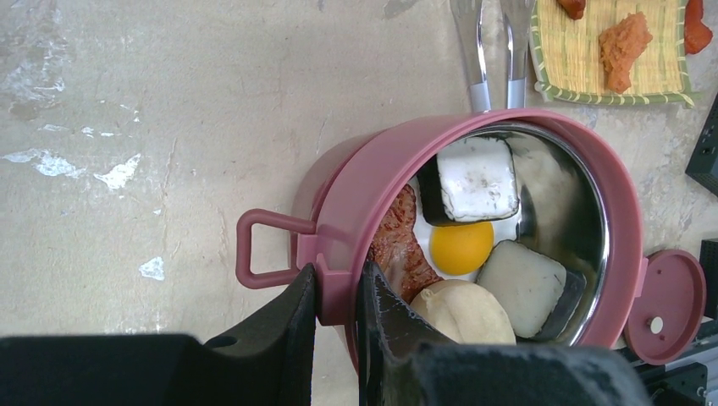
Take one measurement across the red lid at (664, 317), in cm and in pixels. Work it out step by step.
Real size ~ 14.3 cm
Edge pixels: (649, 362), (687, 253)
Size in the image = sqrt((687 - 649)**2 + (362 - 253)**2) = 115 px
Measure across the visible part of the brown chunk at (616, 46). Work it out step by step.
Real size ~ 3.9 cm
Edge pixels: (599, 39), (637, 56)
Size in the image = sqrt((637 - 599)**2 + (56 - 39)**2) = 42 px
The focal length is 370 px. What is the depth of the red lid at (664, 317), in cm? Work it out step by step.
Depth = focal length * real size / size in the image = 370 * 14.3 / 115 = 46.0 cm
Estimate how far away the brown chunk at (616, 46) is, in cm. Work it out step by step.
Depth = focal length * real size / size in the image = 370 * 3.9 / 42 = 34.4 cm
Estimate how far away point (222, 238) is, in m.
0.274
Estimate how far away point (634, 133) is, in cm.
40.5
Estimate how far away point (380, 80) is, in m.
0.300
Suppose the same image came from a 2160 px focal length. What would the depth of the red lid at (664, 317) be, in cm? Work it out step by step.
Depth = focal length * real size / size in the image = 2160 * 14.3 / 115 = 268.6 cm
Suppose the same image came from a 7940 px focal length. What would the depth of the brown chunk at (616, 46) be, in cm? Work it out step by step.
Depth = focal length * real size / size in the image = 7940 * 3.9 / 42 = 737.3 cm
